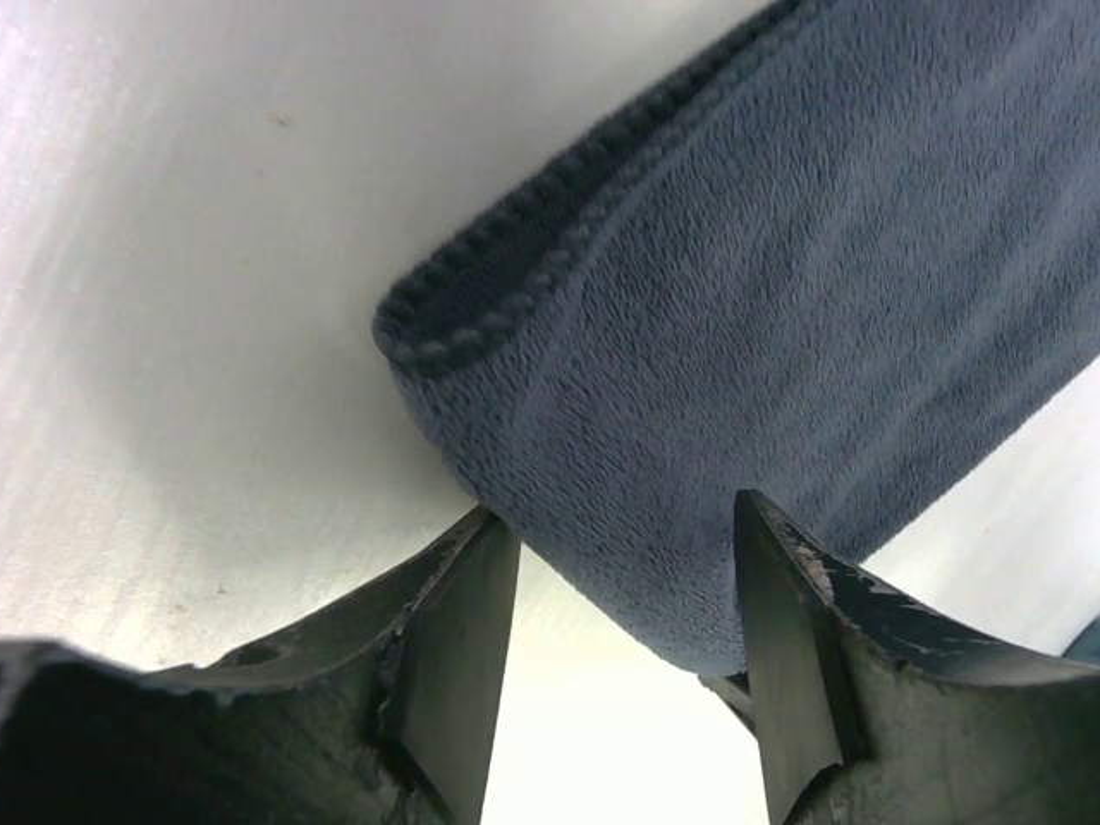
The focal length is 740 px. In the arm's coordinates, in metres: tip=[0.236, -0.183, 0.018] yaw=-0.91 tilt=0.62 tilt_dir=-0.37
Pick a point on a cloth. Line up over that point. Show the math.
Cloth: at (789, 291)
Where the gripper would land: (615, 500)
Gap right in the picture ~ 0.044 m
Gap up in the picture ~ 0.034 m
Picture right, in the arm's axes = (cos(yaw), sin(yaw)) = (cos(-0.91), sin(-0.91)) = (0.614, -0.790)
Picture up, in the arm's axes = (-sin(yaw), cos(yaw)) = (0.790, 0.614)
Move = gap right * picture right + gap up * picture up = 0.044 * (0.614, -0.790) + 0.034 * (0.790, 0.614) = (0.054, -0.014) m
Goal = tip + move = (0.236, -0.183) + (0.054, -0.014) = (0.290, -0.197) m
Distance to move = sqrt(0.054**2 + (-0.014)**2) = 0.056 m
Lined up already (within 0.02 m)? 0.056 >= 0.02, so no
